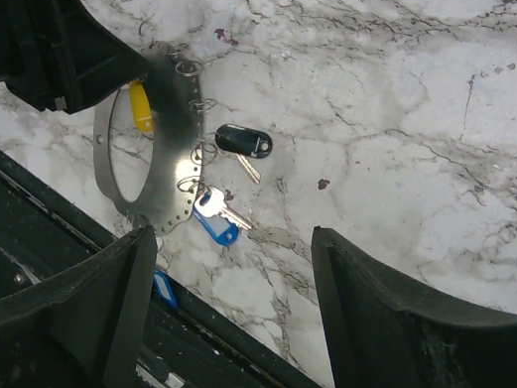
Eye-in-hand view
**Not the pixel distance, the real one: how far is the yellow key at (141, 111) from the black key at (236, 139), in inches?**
3.8 inches

